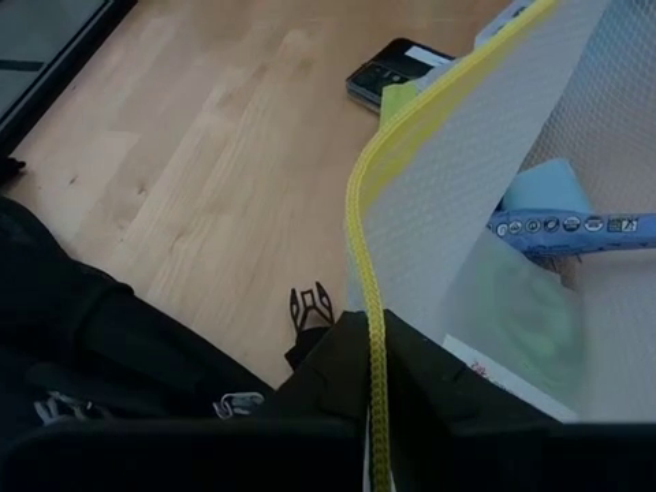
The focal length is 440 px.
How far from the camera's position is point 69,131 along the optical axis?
0.410 meters

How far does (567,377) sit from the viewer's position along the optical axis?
0.670 ft

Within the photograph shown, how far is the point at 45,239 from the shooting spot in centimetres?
31.8

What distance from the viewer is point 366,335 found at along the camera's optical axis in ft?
0.288

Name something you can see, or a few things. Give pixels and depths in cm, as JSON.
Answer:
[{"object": "dark phone", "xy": [394, 71], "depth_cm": 35.7}, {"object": "blue packet", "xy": [625, 228], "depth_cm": 20.0}]

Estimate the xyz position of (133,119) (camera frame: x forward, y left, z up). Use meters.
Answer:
(0.402, 0.178, 0.115)

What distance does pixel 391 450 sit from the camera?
0.084 m

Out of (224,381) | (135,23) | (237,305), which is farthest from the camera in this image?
(135,23)

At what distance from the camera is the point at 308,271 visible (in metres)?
0.286

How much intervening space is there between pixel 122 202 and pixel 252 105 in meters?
0.135

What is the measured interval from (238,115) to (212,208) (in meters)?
0.098

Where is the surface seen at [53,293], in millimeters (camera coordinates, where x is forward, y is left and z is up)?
(257, 161, -28)

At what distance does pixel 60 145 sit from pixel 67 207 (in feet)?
0.267

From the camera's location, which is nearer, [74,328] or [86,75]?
[74,328]

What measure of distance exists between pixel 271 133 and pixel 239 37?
149mm

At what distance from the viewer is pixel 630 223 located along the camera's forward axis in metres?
0.200

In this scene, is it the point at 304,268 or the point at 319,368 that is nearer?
the point at 319,368

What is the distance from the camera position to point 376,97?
0.348 metres
